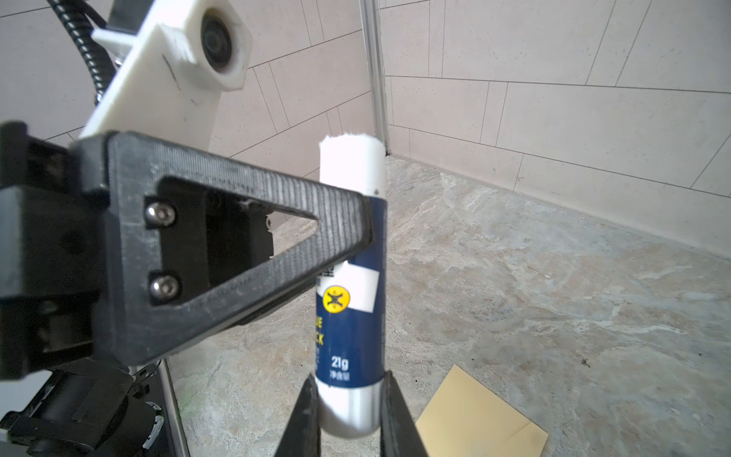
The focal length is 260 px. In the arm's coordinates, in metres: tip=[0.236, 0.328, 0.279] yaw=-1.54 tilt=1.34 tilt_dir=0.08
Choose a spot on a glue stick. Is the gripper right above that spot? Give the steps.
Glue stick: pixel (350, 316)
Where the gripper would land: (349, 393)
Error right in the picture: about 0.006 m
Error up in the picture: about 0.010 m
Picture right, in the arm's axes = (cos(yaw), sin(yaw)) = (cos(-1.54), sin(-1.54)) = (0.031, -1.000)
Picture up, in the arm's axes = (-sin(yaw), cos(yaw)) = (1.000, 0.031)
Move = error right * picture right + error up * picture up = 0.006 * (0.031, -1.000) + 0.010 * (1.000, 0.031) = (0.010, -0.006) m
New position = tip + move = (0.236, 0.328) + (0.010, -0.006) = (0.246, 0.322) m
Length of the move = sqrt(0.010^2 + (-0.006)^2) = 0.012 m
Lined up (within 0.02 m)? 0.012 < 0.02, so yes
